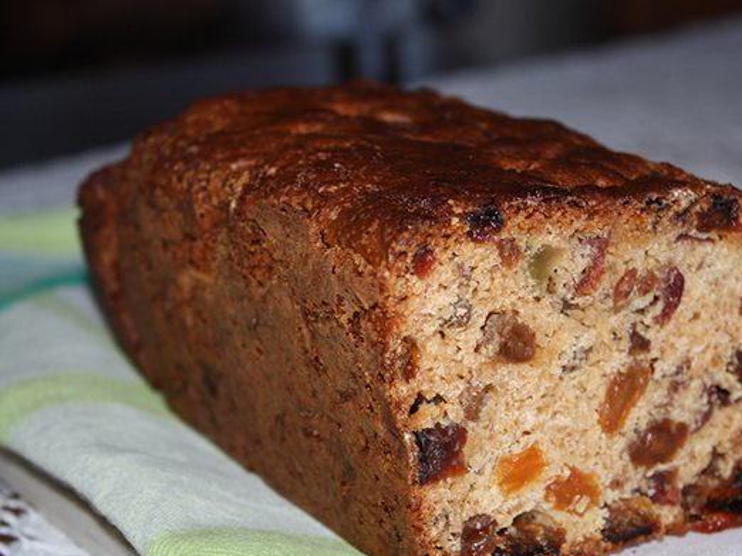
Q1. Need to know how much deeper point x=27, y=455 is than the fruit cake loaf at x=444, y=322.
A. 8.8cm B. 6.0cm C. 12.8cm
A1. B.

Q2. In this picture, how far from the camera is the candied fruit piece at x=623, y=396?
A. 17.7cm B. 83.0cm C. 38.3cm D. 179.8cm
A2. C.

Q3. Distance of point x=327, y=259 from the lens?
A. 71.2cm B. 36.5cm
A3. B.

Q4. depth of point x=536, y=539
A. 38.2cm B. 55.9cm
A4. A.

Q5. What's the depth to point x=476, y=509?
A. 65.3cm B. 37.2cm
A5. B.

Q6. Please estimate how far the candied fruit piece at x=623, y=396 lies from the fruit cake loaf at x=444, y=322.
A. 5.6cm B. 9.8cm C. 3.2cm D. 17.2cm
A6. A.

